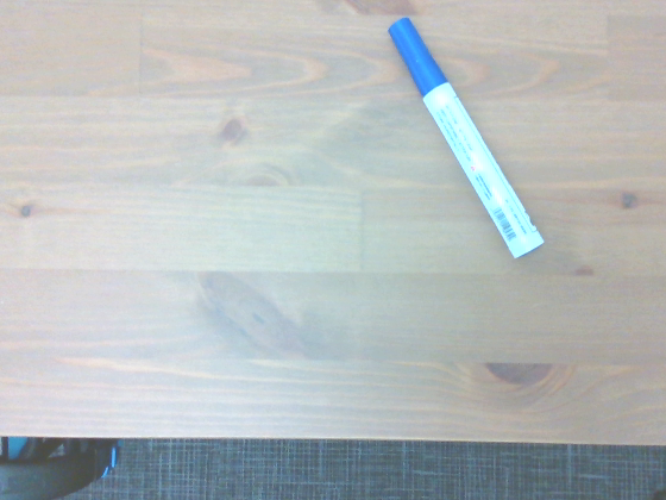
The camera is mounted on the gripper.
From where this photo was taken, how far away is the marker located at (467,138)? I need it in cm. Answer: about 35.7 cm
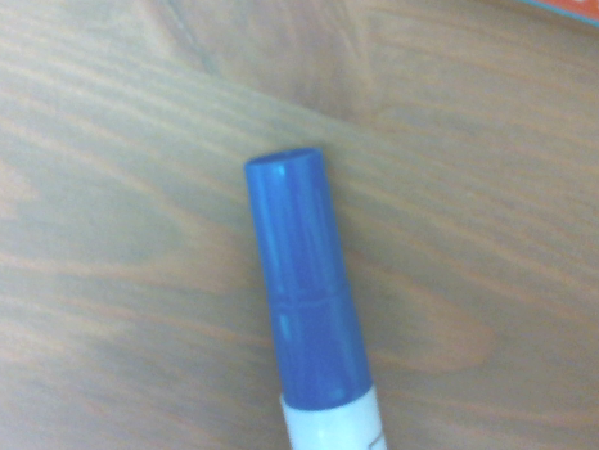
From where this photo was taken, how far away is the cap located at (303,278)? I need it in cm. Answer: about 12.0 cm
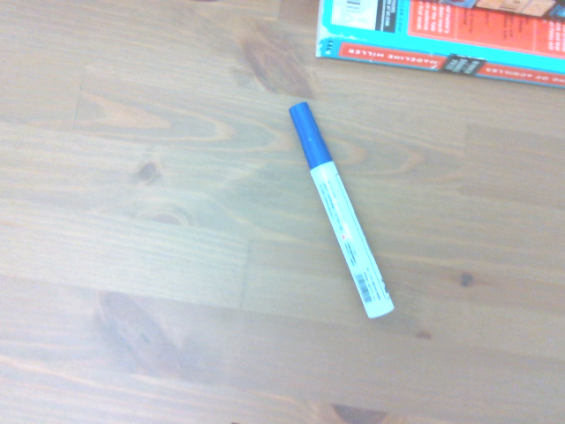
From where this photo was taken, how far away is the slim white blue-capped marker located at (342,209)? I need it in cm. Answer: about 31.8 cm
